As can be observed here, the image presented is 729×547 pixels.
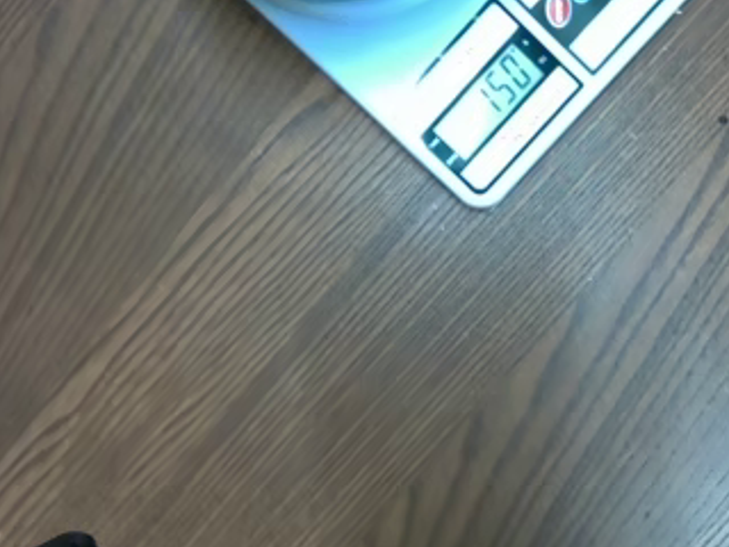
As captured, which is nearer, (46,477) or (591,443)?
(591,443)

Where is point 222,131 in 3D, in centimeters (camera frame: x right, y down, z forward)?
(-6.6, -6.8, 37.2)

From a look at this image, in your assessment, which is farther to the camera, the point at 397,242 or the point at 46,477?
the point at 46,477

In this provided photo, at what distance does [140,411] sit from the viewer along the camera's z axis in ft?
1.24

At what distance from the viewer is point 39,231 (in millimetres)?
389

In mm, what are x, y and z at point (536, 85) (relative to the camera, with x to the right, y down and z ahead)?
(78, -84, 328)

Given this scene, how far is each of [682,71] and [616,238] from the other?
3.26 inches

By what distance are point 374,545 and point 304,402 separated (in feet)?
0.26

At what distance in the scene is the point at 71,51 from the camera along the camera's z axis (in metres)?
0.39

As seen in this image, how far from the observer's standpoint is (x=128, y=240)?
0.38 meters

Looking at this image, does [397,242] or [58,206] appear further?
[58,206]

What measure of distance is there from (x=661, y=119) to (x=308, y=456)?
0.763 ft

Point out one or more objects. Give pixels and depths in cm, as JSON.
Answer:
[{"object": "scale", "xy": [595, 5], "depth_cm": 32.3}]

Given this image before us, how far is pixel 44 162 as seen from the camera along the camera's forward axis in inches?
15.31

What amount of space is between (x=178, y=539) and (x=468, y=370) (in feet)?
0.55

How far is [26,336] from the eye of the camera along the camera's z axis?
1.281 feet

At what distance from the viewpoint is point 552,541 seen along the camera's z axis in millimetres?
341

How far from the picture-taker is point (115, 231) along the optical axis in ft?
1.25
